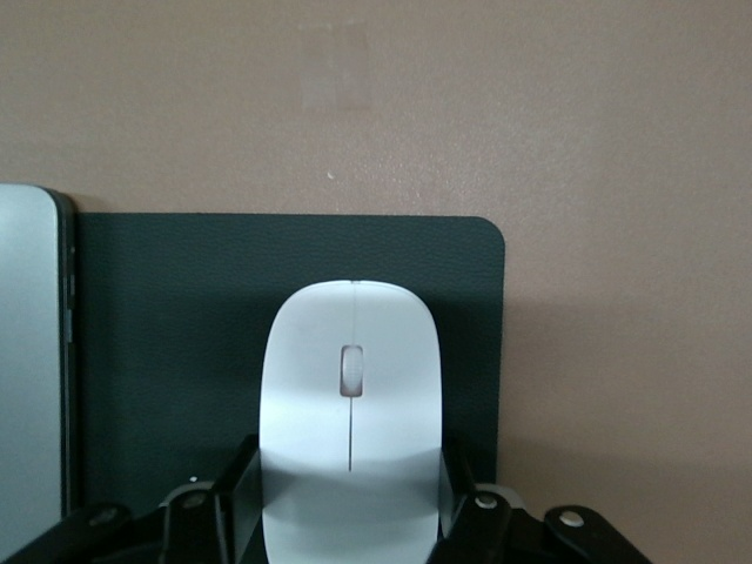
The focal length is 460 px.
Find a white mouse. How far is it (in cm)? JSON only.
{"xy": [350, 422], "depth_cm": 14.5}
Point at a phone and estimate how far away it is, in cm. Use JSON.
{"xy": [38, 282], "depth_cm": 15.4}
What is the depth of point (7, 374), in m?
0.157
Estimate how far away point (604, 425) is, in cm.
16.1
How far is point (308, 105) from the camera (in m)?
0.158
